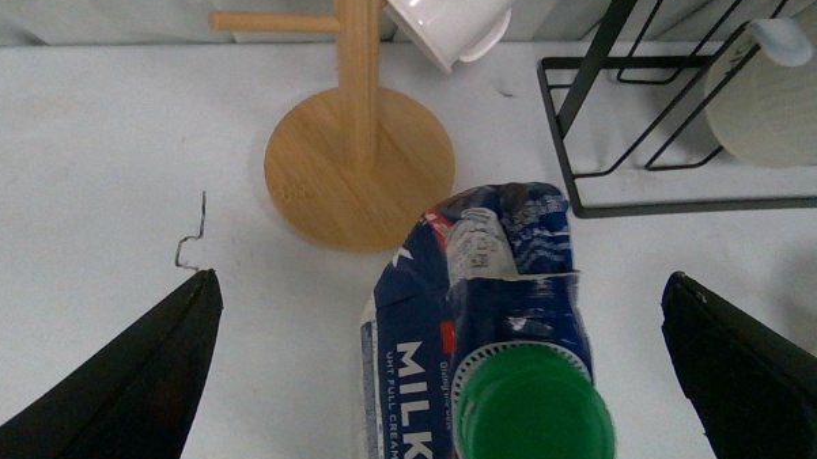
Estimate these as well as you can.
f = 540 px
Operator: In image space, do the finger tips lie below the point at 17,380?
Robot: no
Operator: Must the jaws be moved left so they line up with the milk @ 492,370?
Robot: no
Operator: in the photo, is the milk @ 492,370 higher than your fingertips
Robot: no
